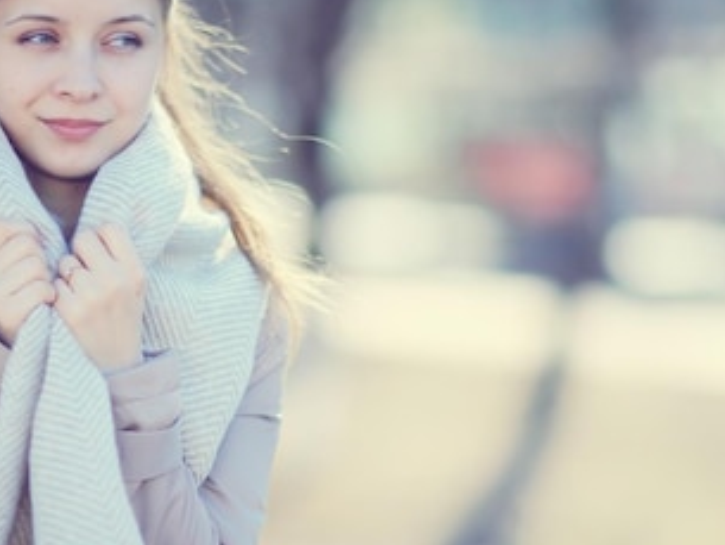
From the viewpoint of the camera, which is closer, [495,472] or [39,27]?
[39,27]

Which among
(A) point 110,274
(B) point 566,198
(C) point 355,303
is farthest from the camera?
(B) point 566,198

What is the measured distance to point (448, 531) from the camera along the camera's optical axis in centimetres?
832

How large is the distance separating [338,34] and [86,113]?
759 cm

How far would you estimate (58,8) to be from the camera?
2.33 m

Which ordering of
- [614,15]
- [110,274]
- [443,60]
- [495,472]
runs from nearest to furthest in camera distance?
[110,274] → [495,472] → [614,15] → [443,60]

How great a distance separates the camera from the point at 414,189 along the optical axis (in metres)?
28.1

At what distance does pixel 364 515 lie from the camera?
856cm

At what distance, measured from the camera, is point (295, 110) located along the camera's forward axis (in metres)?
10.2

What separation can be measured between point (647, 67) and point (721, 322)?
224 centimetres

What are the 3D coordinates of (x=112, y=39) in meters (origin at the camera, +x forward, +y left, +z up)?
(2.38, 0.31, 0.29)

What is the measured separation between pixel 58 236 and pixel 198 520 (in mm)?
378

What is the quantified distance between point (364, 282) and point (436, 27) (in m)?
13.5

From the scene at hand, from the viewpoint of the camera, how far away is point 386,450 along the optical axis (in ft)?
33.2

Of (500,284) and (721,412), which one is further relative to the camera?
(500,284)

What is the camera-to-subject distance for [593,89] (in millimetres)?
15775

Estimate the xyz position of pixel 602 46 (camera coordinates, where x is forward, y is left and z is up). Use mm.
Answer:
(13906, -1756, 1649)

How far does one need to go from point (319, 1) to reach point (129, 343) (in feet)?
25.4

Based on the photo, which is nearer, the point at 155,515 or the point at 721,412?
the point at 155,515

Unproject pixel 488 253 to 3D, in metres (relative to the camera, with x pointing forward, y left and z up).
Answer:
(20.95, -1.39, 0.21)

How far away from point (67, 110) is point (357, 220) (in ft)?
72.0

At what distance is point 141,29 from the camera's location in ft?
7.88

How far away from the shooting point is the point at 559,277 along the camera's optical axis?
1823cm
